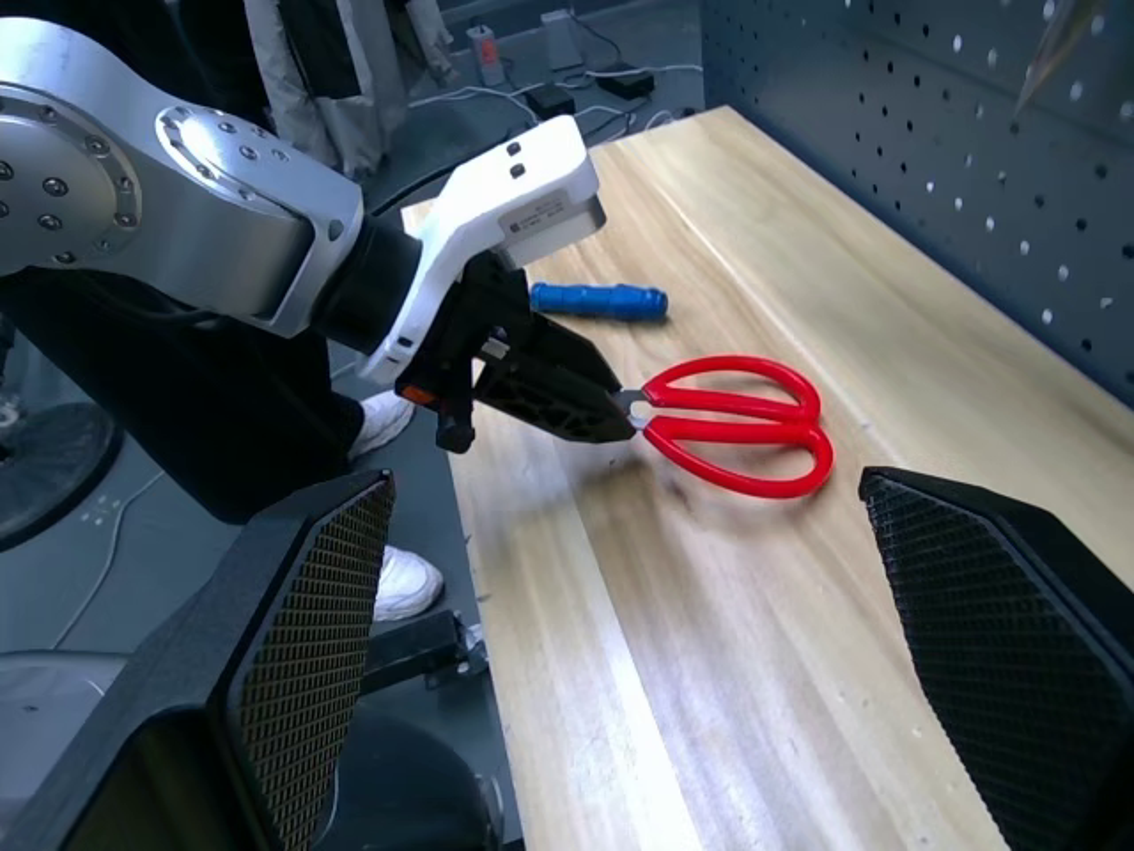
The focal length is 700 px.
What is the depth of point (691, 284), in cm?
42.9
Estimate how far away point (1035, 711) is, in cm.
6.6
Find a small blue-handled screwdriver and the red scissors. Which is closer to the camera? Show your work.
Small blue-handled screwdriver: at (624, 302), depth ≈ 40.9 cm
Red scissors: at (789, 424), depth ≈ 32.5 cm
Comparison: 32.5 < 40.9
Closer: red scissors
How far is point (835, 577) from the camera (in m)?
0.28
